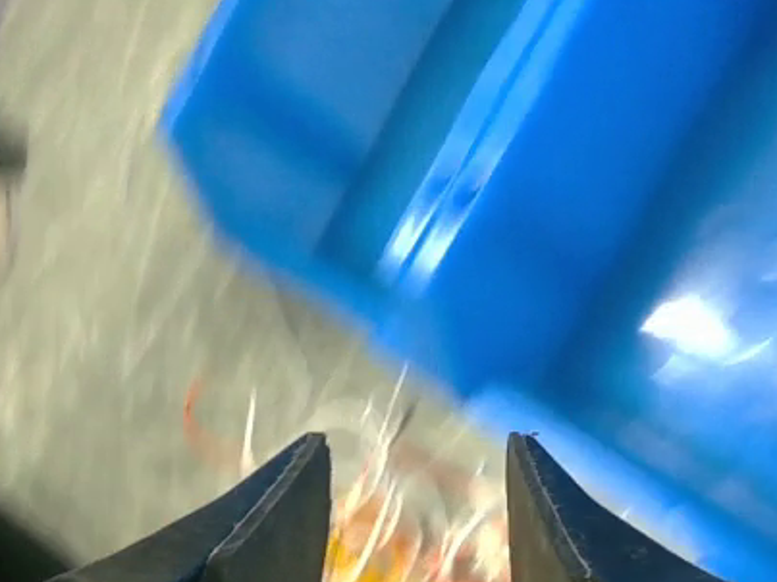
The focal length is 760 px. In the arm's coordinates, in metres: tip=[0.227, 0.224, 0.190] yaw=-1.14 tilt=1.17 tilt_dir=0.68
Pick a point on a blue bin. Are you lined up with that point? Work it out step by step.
Blue bin: at (675, 176)
Going straight down, the gripper lands at: (628, 486)
Offset right in the picture ≈ 0.012 m
Offset up in the picture ≈ 0.132 m
Picture right, in the arm's axes = (cos(yaw), sin(yaw)) = (cos(-1.14), sin(-1.14)) = (0.418, -0.909)
Picture up, in the arm's axes = (-sin(yaw), cos(yaw)) = (0.909, 0.418)
Move = offset right · picture right + offset up · picture up = 0.012 · (0.418, -0.909) + 0.132 · (0.909, 0.418) = (0.125, 0.044) m
New position = tip + move = (0.227, 0.224) + (0.125, 0.044) = (0.352, 0.268) m
Length of the move = √(0.125² + 0.044²) = 0.133 m
Lined up (within 0.02 m)? 0.133 ≥ 0.02, so no
